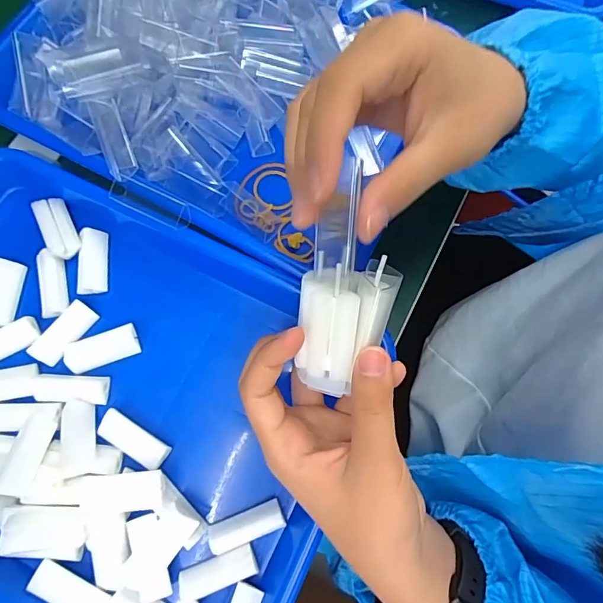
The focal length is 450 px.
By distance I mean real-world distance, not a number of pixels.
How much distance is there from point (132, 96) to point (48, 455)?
0.252 m

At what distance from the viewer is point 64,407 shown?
0.297 metres

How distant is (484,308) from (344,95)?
242 millimetres

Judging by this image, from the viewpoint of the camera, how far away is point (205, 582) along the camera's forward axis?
0.264m

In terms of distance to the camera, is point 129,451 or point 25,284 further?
point 25,284

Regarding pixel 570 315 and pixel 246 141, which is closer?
pixel 570 315

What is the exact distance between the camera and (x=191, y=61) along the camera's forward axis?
1.092ft

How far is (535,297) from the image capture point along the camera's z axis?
0.312 metres

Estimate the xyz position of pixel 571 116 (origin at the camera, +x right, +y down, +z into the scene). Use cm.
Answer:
(13.5, -9.3, 22.8)

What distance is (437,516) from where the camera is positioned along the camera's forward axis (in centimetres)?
27.1

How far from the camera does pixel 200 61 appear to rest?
0.335 meters

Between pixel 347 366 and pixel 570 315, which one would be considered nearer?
pixel 347 366

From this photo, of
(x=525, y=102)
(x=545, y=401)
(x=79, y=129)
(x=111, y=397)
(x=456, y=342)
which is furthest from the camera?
(x=456, y=342)

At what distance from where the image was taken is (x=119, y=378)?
30.8 cm

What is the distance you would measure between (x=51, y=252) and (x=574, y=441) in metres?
0.338

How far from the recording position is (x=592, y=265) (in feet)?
0.883

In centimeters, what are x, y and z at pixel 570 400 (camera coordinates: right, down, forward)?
(14.2, 5.3, 24.1)

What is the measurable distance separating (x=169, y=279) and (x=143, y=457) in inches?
4.85

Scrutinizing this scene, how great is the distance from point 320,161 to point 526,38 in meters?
0.134

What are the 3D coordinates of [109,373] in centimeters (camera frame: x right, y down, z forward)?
(-13.0, 4.9, 30.8)

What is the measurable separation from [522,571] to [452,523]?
0.130ft

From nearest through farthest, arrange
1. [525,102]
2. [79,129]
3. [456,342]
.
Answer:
[525,102], [79,129], [456,342]

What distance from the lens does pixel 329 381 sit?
225mm
